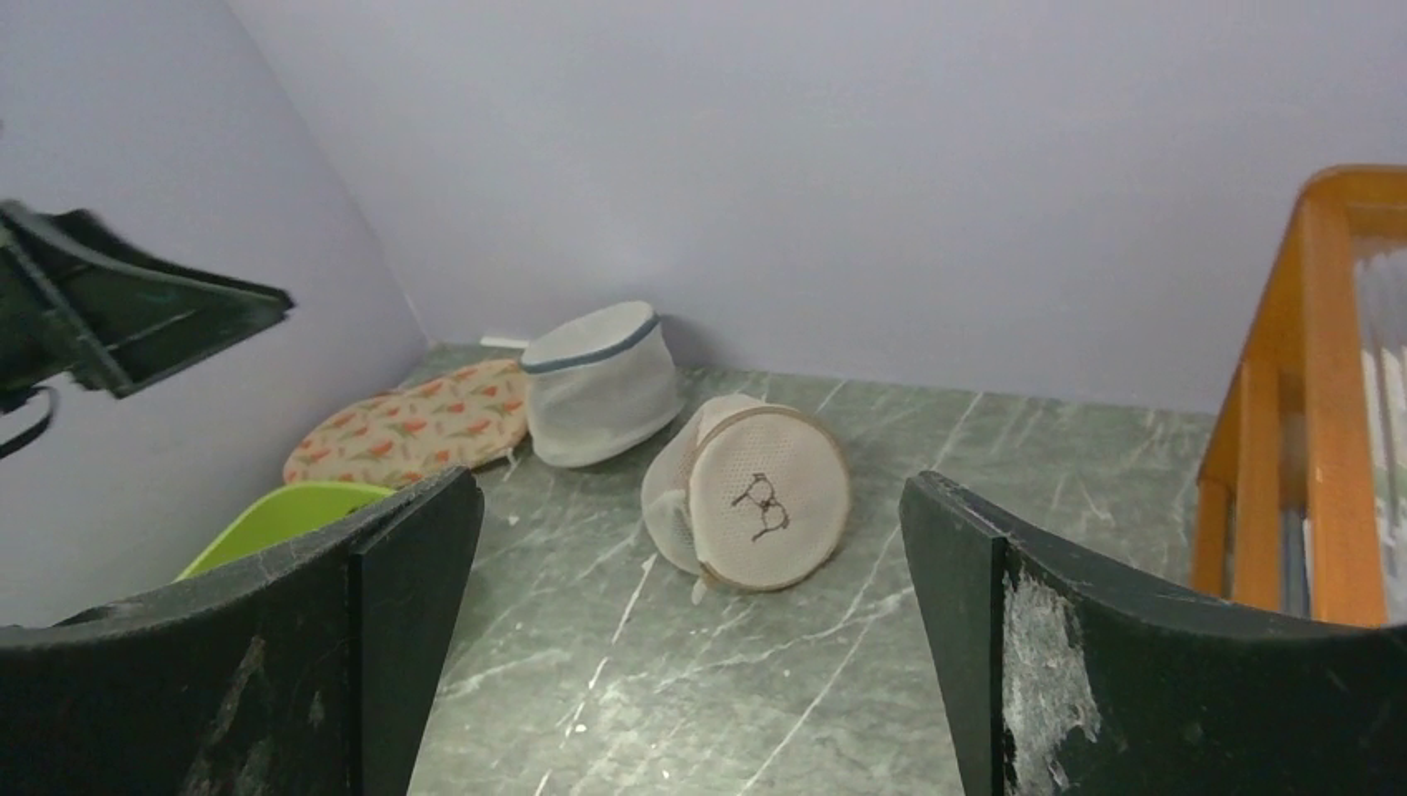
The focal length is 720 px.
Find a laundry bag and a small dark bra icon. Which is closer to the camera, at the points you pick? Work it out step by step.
Laundry bag: at (598, 365), depth: about 74.2 cm
Small dark bra icon: at (759, 493), depth: about 61.9 cm
Compare the depths: 61.9 < 74.2
Closer: small dark bra icon
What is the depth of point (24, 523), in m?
0.677
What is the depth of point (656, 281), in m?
0.856
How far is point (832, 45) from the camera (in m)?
0.600
